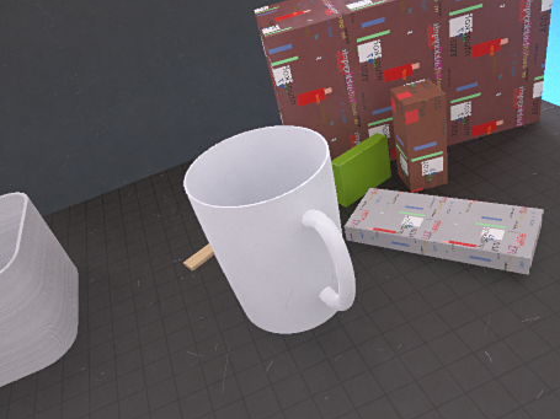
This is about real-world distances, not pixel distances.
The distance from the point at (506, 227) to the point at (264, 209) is 18.8 centimetres.
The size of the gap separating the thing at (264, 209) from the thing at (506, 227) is 2.4 centimetres.
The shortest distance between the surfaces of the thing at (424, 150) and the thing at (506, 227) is 2.0 centimetres.
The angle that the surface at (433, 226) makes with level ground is 0°.
